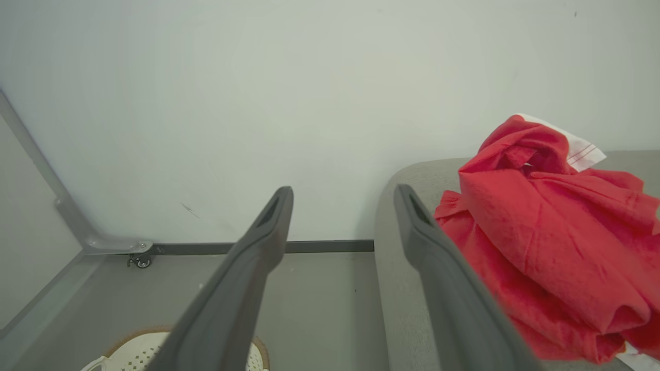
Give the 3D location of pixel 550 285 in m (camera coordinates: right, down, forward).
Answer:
(0.150, 0.057, 0.171)

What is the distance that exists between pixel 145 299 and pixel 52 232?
31.0cm

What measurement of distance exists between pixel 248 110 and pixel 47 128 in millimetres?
527

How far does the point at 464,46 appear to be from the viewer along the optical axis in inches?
17.21

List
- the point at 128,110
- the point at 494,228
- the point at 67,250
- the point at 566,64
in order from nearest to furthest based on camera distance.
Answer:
1. the point at 494,228
2. the point at 566,64
3. the point at 128,110
4. the point at 67,250

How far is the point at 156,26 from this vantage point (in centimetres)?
46.1

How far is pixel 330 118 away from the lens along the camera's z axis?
1.771 feet

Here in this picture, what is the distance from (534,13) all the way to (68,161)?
1064 mm

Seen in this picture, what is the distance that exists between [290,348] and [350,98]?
55.5 centimetres

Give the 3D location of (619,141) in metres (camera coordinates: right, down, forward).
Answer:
(0.588, -0.125, 0.495)

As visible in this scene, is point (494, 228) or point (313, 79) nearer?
point (494, 228)

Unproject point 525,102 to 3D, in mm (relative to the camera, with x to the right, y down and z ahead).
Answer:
(372, -194, 483)

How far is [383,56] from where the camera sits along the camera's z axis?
1.525ft

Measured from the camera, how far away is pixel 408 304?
307mm

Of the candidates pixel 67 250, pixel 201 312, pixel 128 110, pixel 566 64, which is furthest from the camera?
pixel 67 250

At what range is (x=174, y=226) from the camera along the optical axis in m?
0.747

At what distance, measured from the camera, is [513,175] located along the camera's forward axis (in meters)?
0.212

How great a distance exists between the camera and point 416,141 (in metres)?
0.553

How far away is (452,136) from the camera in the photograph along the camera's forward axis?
53.6 cm

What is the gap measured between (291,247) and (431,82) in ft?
1.823

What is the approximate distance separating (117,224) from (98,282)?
0.591 feet

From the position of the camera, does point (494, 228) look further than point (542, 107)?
No

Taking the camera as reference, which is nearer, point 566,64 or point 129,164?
point 566,64
